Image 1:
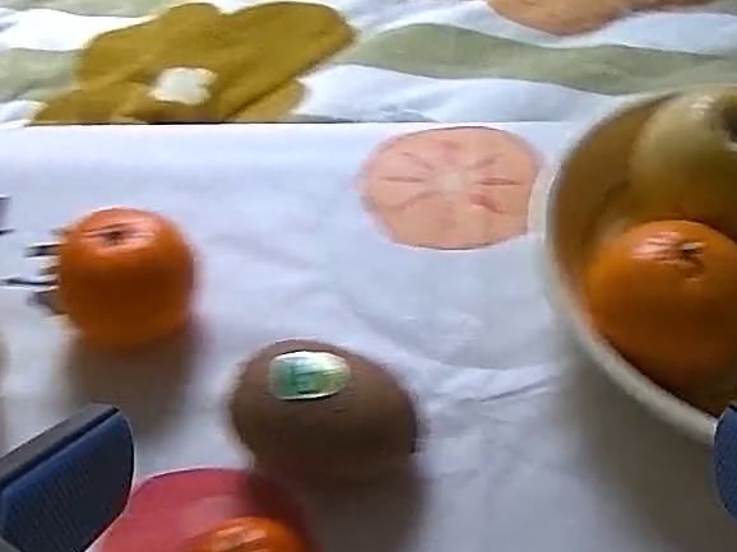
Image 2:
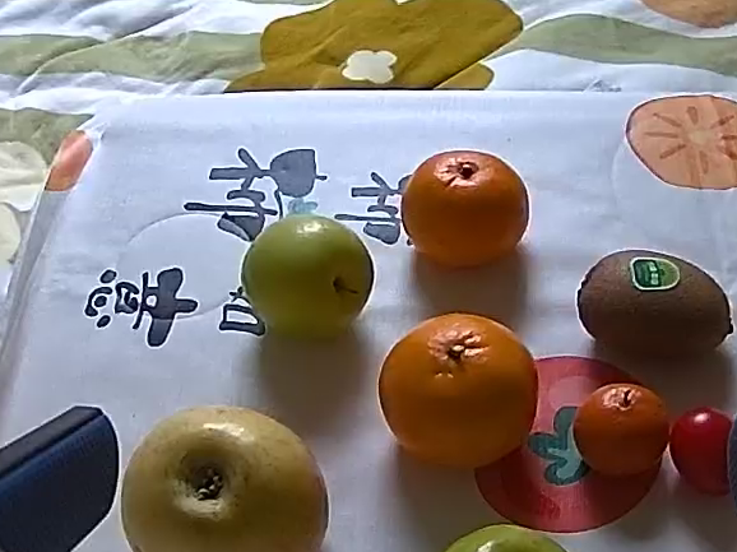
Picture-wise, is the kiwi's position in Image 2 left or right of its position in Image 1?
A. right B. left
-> A
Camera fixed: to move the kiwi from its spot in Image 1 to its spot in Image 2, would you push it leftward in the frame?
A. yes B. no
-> B
